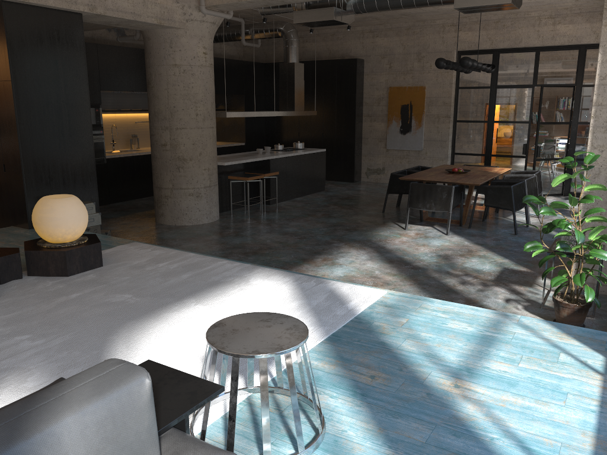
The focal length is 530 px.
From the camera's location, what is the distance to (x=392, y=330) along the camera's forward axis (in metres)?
3.47

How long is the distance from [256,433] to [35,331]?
74.1 inches

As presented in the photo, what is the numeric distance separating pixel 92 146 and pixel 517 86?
897 centimetres

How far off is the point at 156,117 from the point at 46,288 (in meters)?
4.60

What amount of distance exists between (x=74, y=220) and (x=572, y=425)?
402 centimetres

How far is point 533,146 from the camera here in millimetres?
17049

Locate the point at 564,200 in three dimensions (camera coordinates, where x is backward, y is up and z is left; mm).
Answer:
(-10848, 557, -5388)

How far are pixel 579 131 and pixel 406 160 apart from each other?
3.78 metres

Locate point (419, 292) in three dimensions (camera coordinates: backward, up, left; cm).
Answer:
(-549, -68, -122)

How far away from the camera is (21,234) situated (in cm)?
606

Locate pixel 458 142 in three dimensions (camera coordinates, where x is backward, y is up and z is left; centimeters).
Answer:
(-1240, 201, -366)

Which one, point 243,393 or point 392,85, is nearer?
point 243,393

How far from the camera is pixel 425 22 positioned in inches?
474

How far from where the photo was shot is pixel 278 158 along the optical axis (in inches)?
407

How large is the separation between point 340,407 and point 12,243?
4587 millimetres

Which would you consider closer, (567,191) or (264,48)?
(567,191)

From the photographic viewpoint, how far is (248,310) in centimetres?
380

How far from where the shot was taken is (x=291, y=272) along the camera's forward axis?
4685 millimetres

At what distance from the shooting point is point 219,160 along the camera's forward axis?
370 inches

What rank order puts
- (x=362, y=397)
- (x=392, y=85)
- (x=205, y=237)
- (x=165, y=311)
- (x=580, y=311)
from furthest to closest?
(x=392, y=85), (x=205, y=237), (x=580, y=311), (x=165, y=311), (x=362, y=397)

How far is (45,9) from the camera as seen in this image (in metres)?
6.15

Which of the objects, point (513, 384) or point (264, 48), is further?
point (264, 48)

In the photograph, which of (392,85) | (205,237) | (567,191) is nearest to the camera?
(205,237)
